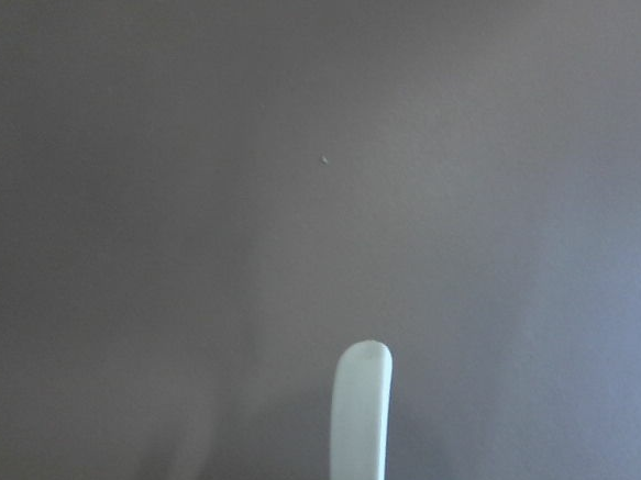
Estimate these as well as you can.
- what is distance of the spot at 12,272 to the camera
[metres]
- Approx. 0.21 m
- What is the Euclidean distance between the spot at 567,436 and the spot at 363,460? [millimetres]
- Approx. 175 mm
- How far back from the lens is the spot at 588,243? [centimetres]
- Approx. 30 cm
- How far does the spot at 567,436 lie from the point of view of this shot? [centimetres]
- Approx. 27 cm
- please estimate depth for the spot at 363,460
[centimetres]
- Approx. 15 cm
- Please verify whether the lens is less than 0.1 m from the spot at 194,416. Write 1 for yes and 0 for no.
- 0
